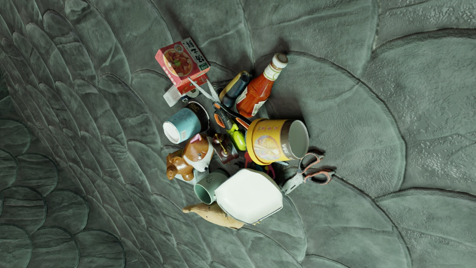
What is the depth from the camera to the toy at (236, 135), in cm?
100.1
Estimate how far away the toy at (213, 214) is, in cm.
117.1
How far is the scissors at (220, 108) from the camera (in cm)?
87.9
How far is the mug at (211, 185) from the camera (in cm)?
114.9
